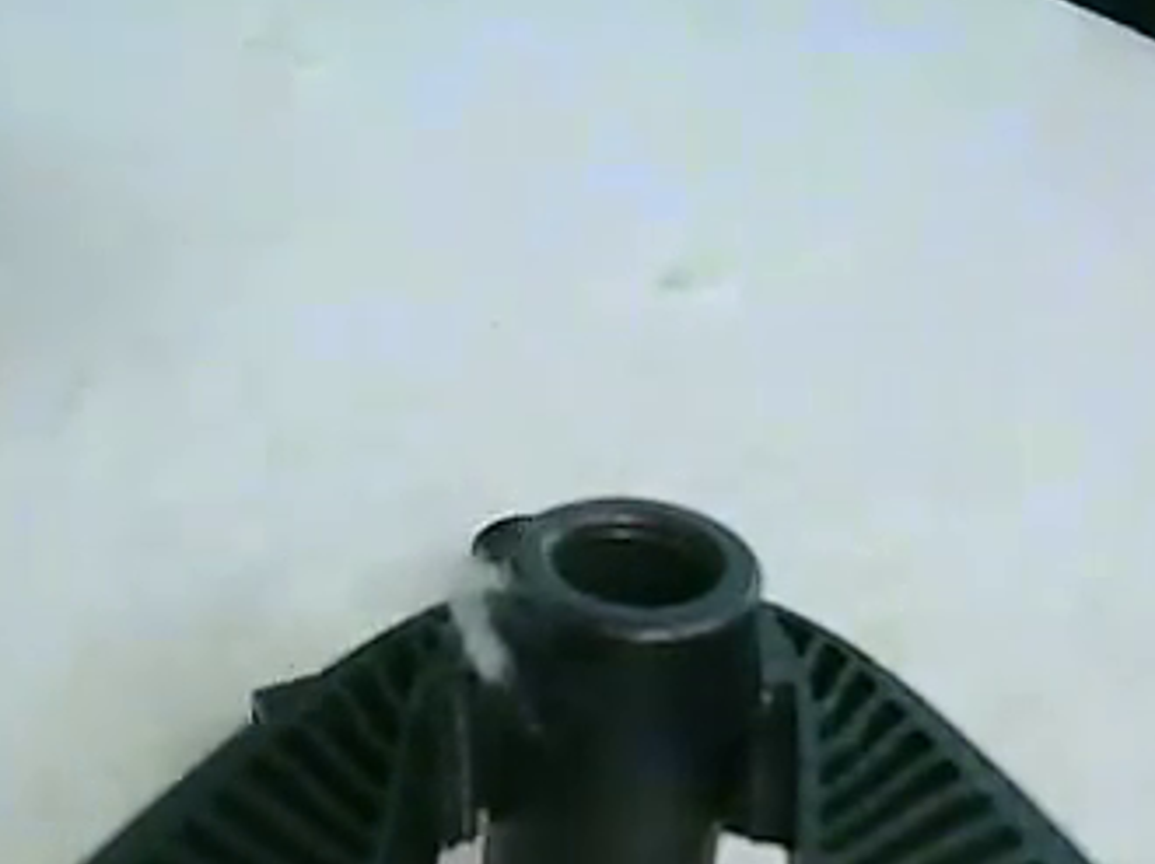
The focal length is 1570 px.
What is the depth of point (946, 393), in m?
0.328
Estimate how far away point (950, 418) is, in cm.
32.2
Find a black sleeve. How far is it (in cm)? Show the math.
Pixel: (614, 743)
Edges: (476, 766), (754, 736)
Apparent size = √((754 − 476)² + (766 − 736)²) = 280 px
True size ≈ 2.2 cm
Depth = focal length × true size / apparent size = 1570 × 2.2 / 280 = 12.3 cm
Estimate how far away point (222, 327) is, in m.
0.322
